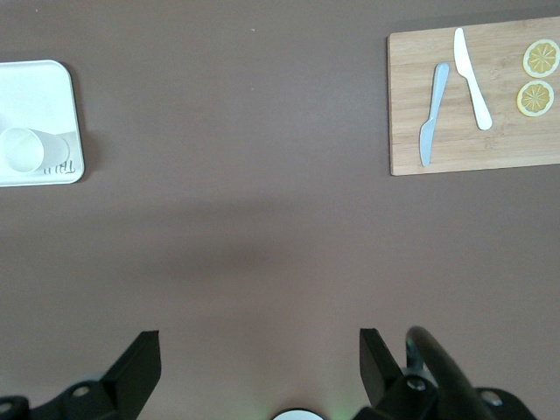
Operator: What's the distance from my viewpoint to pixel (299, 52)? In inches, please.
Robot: 23.0 inches
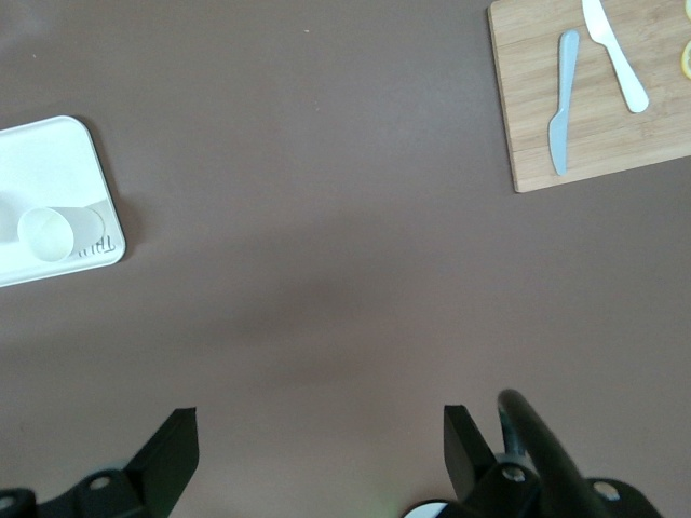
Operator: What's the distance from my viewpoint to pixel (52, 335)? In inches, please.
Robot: 26.7 inches
